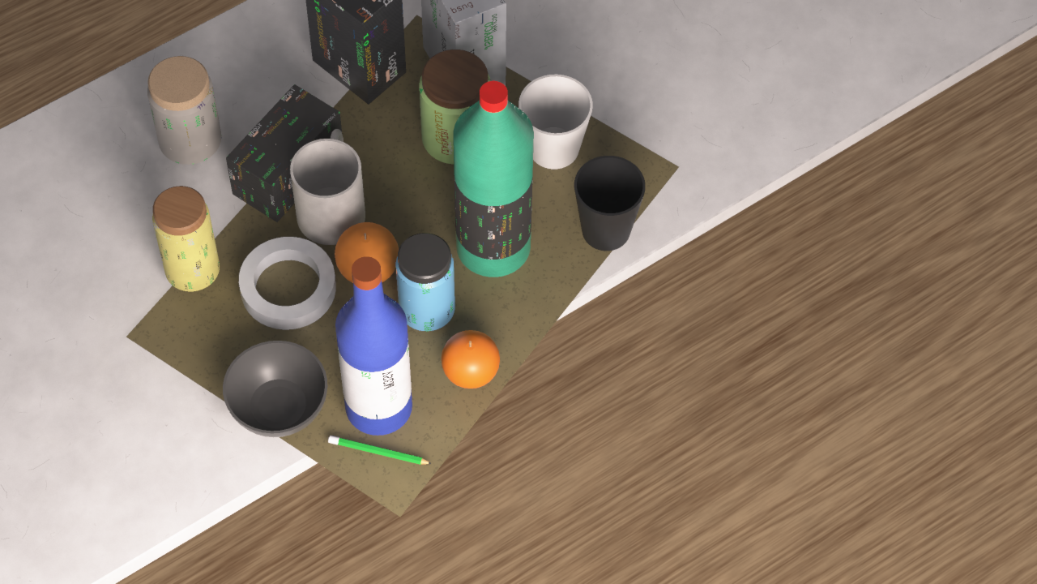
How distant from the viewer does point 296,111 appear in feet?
8.870

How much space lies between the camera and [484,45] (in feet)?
8.952

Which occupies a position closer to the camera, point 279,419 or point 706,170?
point 279,419

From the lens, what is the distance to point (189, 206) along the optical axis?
2568 millimetres

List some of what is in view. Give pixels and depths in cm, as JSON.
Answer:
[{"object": "box", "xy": [467, 31], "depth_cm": 268.9}, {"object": "bowl", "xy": [275, 388], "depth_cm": 260.5}]

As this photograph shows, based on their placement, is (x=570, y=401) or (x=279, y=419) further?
(x=570, y=401)

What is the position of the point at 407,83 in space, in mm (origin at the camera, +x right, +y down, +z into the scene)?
(-136, -256, 2823)

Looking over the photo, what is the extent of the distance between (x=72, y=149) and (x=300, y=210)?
31.3cm

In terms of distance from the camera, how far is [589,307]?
3.753m

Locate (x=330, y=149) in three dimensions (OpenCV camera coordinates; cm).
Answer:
(-21.9, -16.5, 267.2)

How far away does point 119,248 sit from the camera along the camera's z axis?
2.701 metres

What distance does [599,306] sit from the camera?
375.5 centimetres

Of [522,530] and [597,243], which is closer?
[597,243]

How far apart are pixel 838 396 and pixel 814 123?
0.963 metres

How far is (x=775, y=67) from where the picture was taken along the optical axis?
9.322ft

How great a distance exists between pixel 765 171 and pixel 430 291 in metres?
0.465

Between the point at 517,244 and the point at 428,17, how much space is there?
320 millimetres

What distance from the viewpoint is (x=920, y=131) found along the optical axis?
393.4 centimetres
